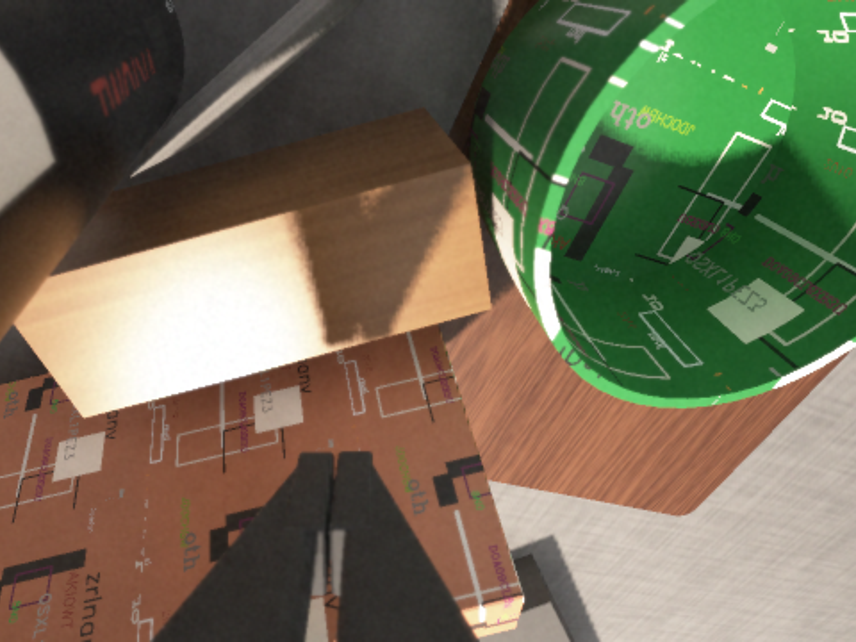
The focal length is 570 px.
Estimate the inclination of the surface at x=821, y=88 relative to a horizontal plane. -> Approx. 86 deg.
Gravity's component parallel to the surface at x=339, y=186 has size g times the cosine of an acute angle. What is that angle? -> Approx. 0 deg.
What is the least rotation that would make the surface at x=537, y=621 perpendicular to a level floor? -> Approx. 90 deg.
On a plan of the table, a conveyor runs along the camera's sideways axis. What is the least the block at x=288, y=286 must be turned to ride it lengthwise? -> Approx. 11 deg.
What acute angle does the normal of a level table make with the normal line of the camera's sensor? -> Approx. 35 deg.
